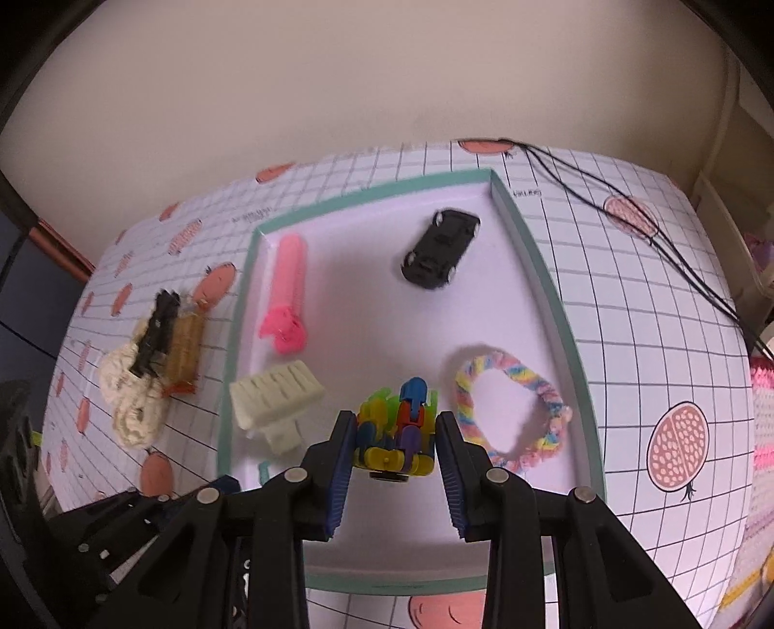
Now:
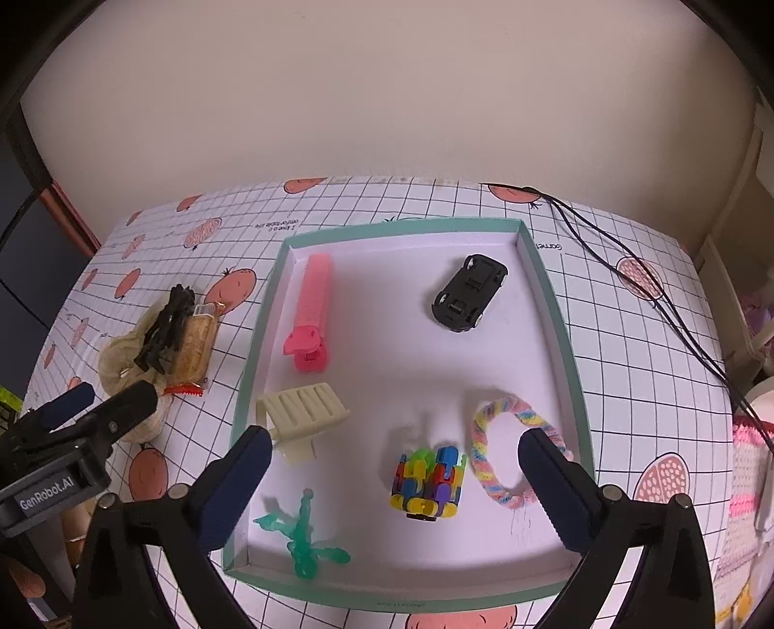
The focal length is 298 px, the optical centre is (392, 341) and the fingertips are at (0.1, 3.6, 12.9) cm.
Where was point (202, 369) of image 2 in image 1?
[192, 367]
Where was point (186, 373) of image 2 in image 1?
[176, 373]
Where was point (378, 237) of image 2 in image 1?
[347, 209]
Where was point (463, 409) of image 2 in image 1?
[446, 370]
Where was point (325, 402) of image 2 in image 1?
[299, 381]
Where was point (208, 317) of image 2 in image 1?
[192, 316]
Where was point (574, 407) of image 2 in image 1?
[568, 358]
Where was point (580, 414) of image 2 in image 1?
[575, 366]
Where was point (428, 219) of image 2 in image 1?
[397, 183]
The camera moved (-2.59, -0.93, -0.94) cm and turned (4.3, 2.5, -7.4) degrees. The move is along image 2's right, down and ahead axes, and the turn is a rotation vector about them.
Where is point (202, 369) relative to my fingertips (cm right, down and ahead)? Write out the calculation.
Match in image 1: (192, 367)
Lens distortion: too large to triangulate
Depth by eye ≈ 23.1 cm
Right of the camera ≈ -17.3 cm
Down from the camera ≈ 2.6 cm
From the fingertips = (right, down, depth) - fingertips = (-17.3, 2.6, 23.1) - (0.1, 3.6, 12.9) = (-17.4, -1.0, 10.2) cm
Between the fingers? no
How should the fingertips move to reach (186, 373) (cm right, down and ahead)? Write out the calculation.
Match in image 1: (176, 373)
Lens distortion: too large to triangulate
Depth by eye ≈ 21.5 cm
Right of the camera ≈ -18.1 cm
Down from the camera ≈ 2.8 cm
From the fingertips = (right, down, depth) - fingertips = (-18.1, 2.8, 21.5) - (0.1, 3.6, 12.9) = (-18.2, -0.8, 8.6) cm
Between the fingers? no
